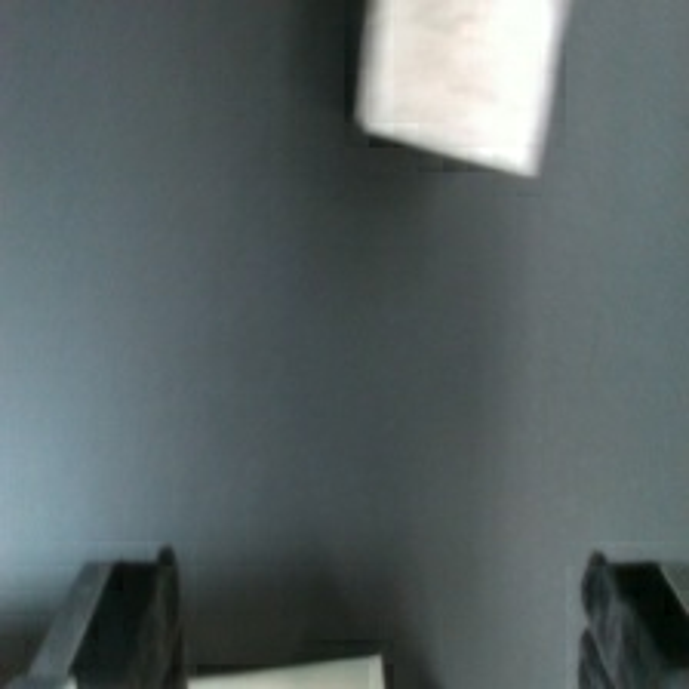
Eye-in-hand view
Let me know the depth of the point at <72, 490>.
0.123 meters
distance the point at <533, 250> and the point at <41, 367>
0.121 meters
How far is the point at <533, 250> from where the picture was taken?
0.120 meters
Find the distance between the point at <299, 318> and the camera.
0.120 meters
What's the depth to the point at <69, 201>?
0.112 meters
